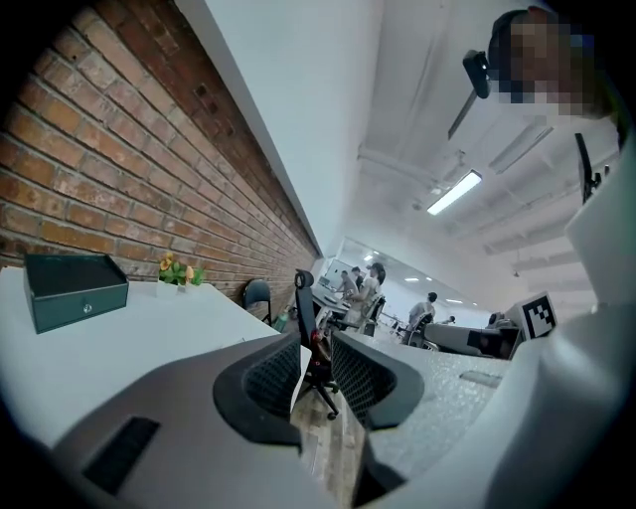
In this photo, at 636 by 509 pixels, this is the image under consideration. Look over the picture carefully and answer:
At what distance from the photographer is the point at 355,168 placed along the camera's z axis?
2327mm

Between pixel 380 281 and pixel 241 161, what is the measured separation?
7.520 ft

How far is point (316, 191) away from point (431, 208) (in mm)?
2411

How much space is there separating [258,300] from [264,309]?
1.918 feet

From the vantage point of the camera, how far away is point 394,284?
466.4cm

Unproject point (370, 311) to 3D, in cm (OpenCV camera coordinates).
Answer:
(71.5, 78.0, 193.4)

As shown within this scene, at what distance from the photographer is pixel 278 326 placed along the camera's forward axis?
114.6 centimetres

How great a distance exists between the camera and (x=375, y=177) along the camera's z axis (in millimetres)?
2816

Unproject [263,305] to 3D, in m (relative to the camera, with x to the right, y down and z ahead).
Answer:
(-0.604, 0.562, 1.564)

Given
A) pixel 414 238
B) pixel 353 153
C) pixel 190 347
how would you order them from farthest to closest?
pixel 414 238
pixel 353 153
pixel 190 347

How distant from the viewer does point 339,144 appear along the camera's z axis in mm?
1164

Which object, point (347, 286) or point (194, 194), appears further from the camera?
point (347, 286)

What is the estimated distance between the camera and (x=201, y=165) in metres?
0.41

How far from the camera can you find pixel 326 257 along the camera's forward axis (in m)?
3.53

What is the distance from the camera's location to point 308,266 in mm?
2979

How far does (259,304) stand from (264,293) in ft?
1.03

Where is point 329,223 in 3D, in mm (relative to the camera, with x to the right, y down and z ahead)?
(169, -487, 2241)

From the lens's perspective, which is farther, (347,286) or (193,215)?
(347,286)

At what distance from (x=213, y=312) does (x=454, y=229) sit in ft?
15.20

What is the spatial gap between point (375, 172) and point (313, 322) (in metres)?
2.92

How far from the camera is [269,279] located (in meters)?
1.46

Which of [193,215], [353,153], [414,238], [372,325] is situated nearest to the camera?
[193,215]

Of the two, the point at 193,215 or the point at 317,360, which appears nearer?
the point at 193,215
